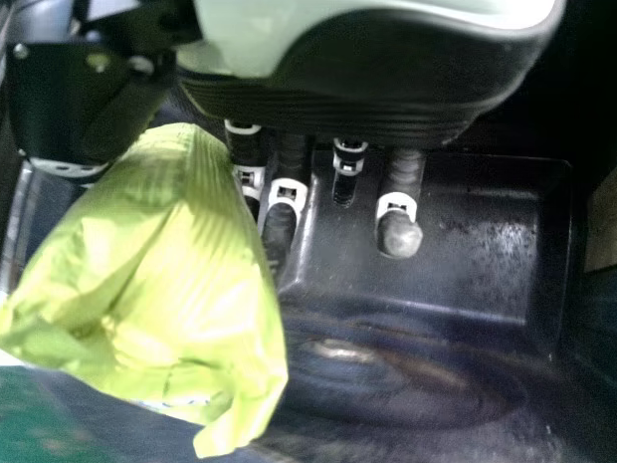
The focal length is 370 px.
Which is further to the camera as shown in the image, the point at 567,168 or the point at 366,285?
the point at 366,285

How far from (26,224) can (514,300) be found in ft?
1.40

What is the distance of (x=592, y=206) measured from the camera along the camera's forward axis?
0.757 ft

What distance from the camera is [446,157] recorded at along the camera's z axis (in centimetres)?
38.1

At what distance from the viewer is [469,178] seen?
0.37 m

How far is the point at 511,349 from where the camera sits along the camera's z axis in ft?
1.02

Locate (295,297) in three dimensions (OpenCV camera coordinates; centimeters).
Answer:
(-1.6, 7.9, 43.3)

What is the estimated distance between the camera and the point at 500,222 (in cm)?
35.6

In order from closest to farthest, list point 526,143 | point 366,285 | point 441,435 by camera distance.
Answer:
point 441,435 < point 526,143 < point 366,285

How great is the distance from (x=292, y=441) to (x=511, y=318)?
0.33m

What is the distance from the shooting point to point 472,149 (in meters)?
0.36

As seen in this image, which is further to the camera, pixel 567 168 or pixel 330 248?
pixel 330 248

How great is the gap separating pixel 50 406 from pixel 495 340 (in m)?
0.37

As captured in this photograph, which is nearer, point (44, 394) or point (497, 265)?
point (44, 394)

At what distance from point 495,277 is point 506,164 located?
0.12 m

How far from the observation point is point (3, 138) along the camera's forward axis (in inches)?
6.32

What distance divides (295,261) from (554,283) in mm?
295

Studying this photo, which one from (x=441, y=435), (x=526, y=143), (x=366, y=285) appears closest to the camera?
(x=441, y=435)

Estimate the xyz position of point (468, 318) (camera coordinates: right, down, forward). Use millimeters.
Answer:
(169, 94, 360)

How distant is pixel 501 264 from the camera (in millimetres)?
352

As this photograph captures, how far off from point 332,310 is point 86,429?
31.2 cm

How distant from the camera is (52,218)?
20.0cm

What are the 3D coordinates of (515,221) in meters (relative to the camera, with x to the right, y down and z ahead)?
(0.220, -0.008, 0.348)
